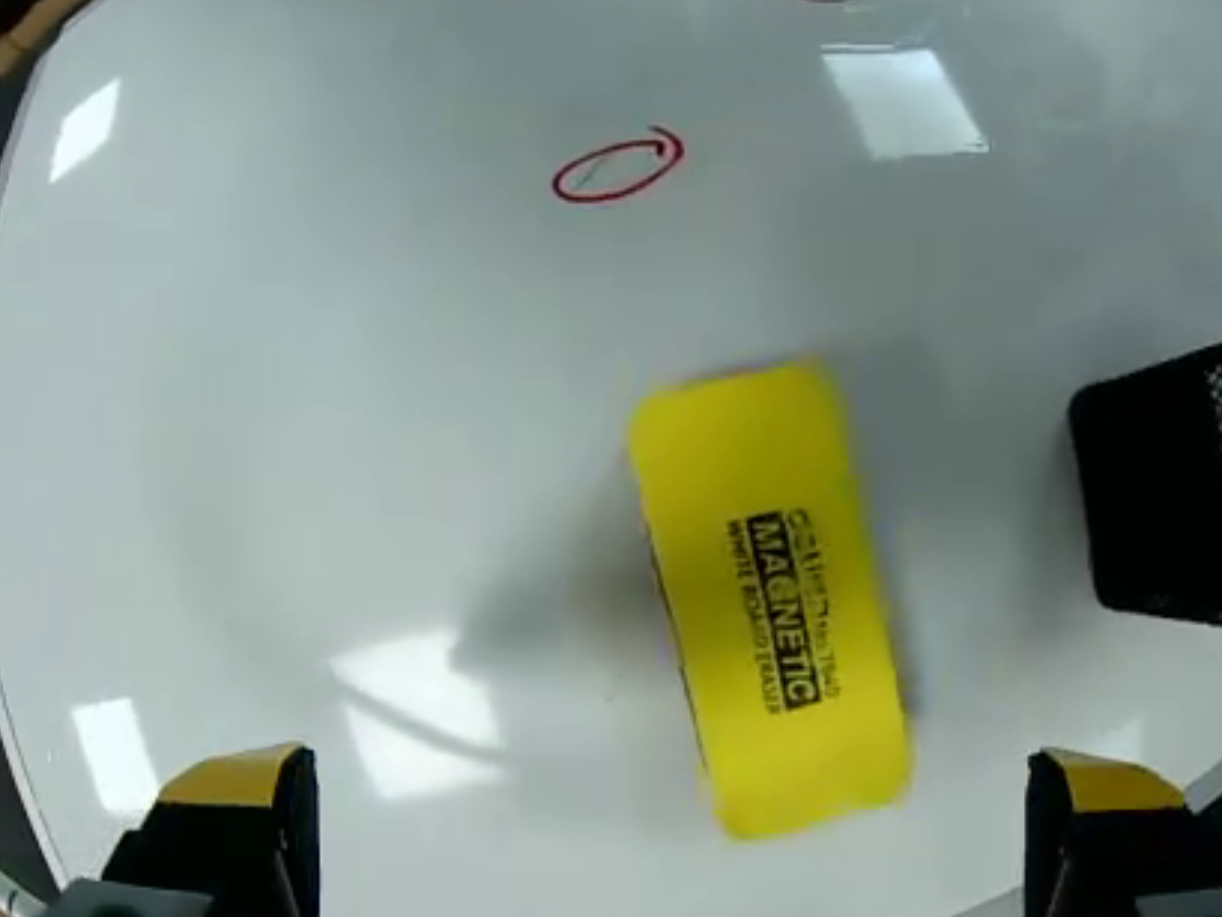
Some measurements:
Compare the depth of the yellow eraser near (739, 458) and the red circle near (667, 144); which is closer to the camera?
yellow eraser

How wide must the gripper open to fit around the yellow eraser near (739, 458)? [centimetres] Number only.
4.7

